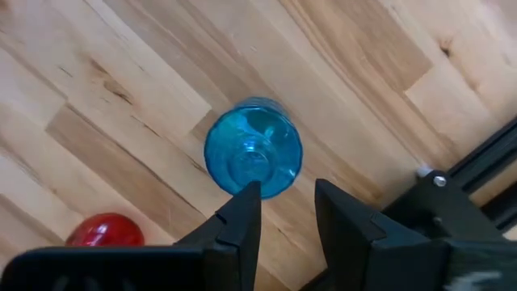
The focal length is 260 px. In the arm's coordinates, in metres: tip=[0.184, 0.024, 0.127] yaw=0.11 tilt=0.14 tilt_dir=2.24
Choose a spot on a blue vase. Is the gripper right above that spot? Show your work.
Blue vase: pixel (254, 152)
Spot straight below the gripper: (287, 160)
Gap right in the image ≈ -0.018 m
Gap up in the image ≈ 0.006 m
Image right, in the arm's axes = (cos(yaw), sin(yaw)) = (cos(0.11), sin(0.11)) = (0.994, 0.110)
Image up, in the arm's axes = (-sin(yaw), cos(yaw)) = (-0.110, 0.994)
Move = gap right × image right + gap up × image up = -0.018 × (0.994, 0.110) + 0.006 × (-0.110, 0.994) = (-0.019, 0.004) m
New position = tip + move = (0.184, 0.024) + (-0.019, 0.004) = (0.165, 0.028) m
Length of the move = √((-0.019)² + 0.004²) = 0.019 m
Lined up (within 0.02 m)? 0.019 < 0.02, so yes
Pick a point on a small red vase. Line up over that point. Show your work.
Small red vase: pixel (108, 229)
Spot straight below the gripper: (287, 160)
Gap right in the image ≈ -0.166 m
Gap up in the image ≈ -0.092 m
Image right, in the arm's axes = (cos(yaw), sin(yaw)) = (cos(0.11), sin(0.11)) = (0.994, 0.110)
Image up, in the arm's axes = (-sin(yaw), cos(yaw)) = (-0.110, 0.994)
Move = gap right × image right + gap up × image up = -0.166 × (0.994, 0.110) + (-0.092) × (-0.110, 0.994) = (-0.155, -0.110) m
New position = tip + move = (0.184, 0.024) + (-0.155, -0.110) = (0.029, -0.086) m
Length of the move = √((-0.155)² + (-0.110)²) = 0.190 m
Lined up to begin with (within 0.02 m)? 0.190 ≥ 0.02, so no
